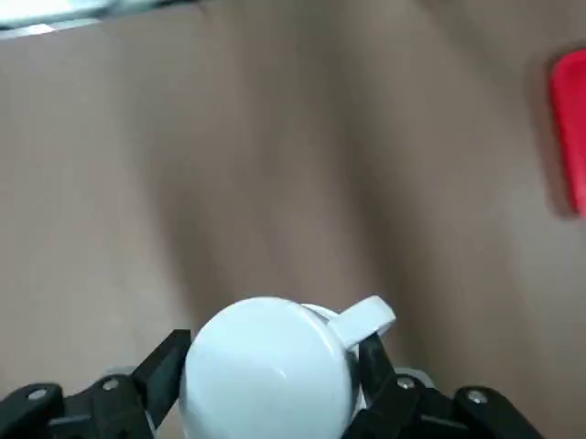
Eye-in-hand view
The white cup located at x=265, y=375 appears at a camera distance of 120 mm.
The point at x=29, y=220 appears at a camera distance of 396 mm.
The point at x=352, y=291 appears at a camera distance of 483 mm.
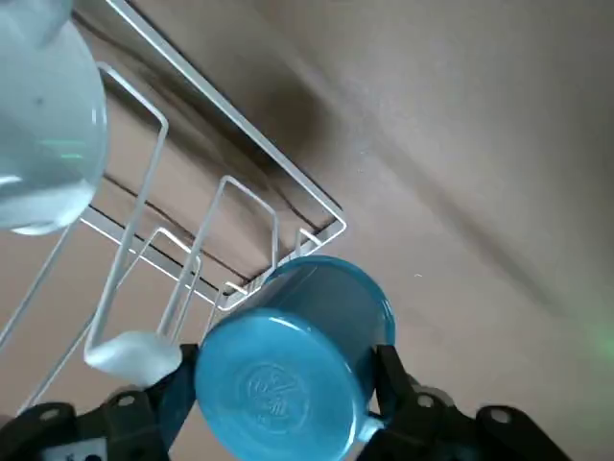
The blue cup located at x=293, y=359 appears at a camera distance of 126 mm.
The point at x=531, y=77 appears at a camera distance of 216 mm.
The point at x=255, y=327 appears at a camera distance of 126 mm.
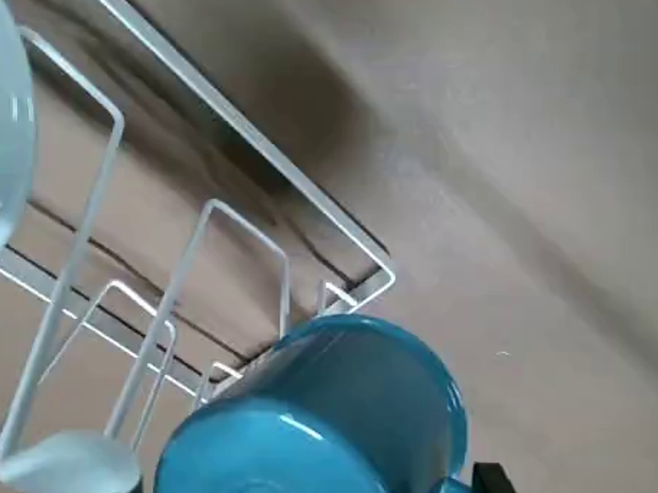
The small blue mug located at x=309, y=477 appears at a camera distance of 120 mm.
The point at x=435, y=146 appears at a camera distance of 238 mm.
The point at x=261, y=123 appears at a camera distance of 230 mm.
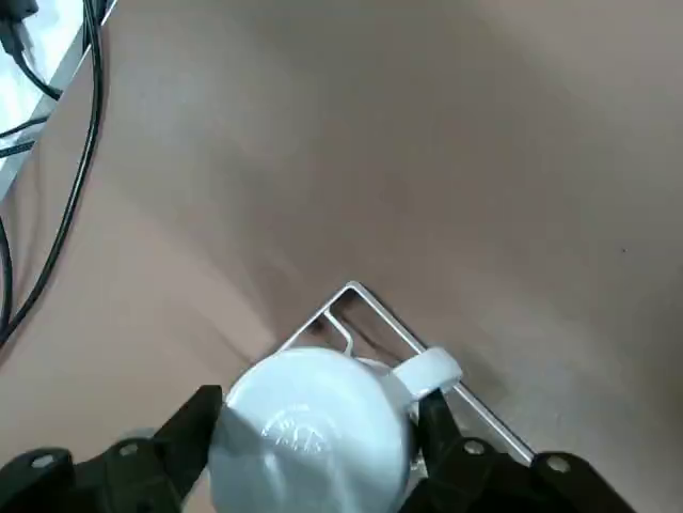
The cup rack located at x=401, y=330 appears at a camera distance of 270 mm.
The point at x=372, y=65 appears at a camera distance of 251 mm.
The point at x=25, y=67 appears at a camera distance of 291 mm.
